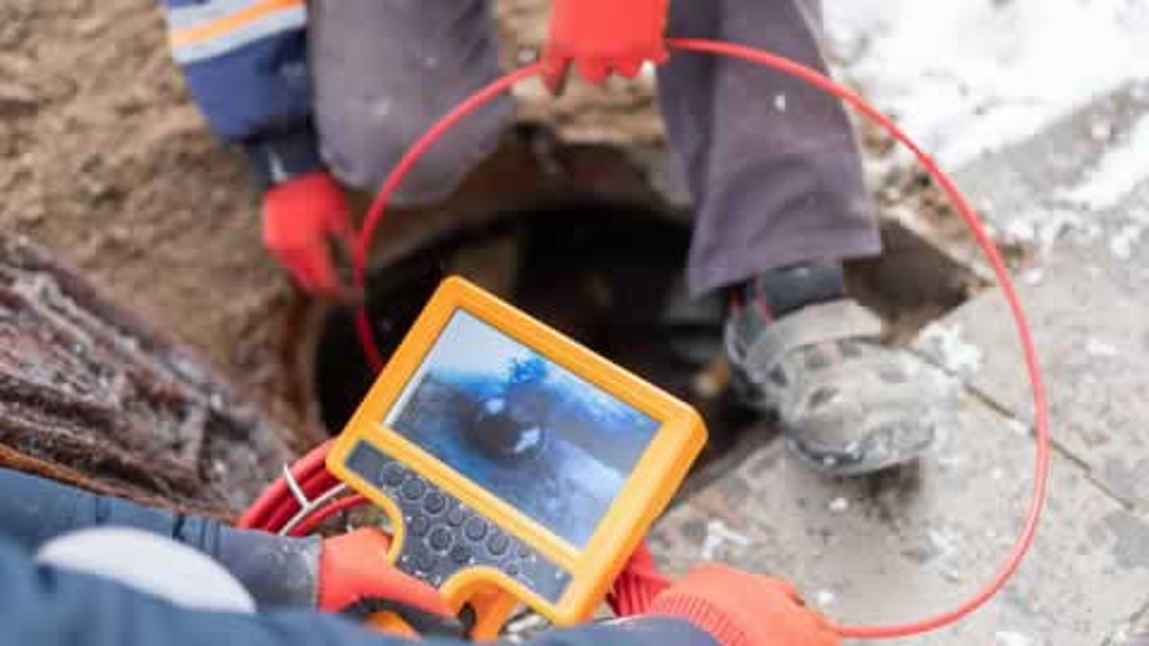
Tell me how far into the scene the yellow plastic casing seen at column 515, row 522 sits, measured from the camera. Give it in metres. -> 1.172
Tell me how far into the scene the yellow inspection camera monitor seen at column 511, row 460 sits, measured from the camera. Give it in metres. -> 1.195
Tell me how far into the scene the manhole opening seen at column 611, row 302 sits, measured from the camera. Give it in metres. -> 2.185
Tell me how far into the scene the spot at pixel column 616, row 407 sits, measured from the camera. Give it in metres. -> 1.182
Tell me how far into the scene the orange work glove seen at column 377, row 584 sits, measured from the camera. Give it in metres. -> 1.135
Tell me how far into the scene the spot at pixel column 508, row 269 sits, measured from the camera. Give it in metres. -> 2.097
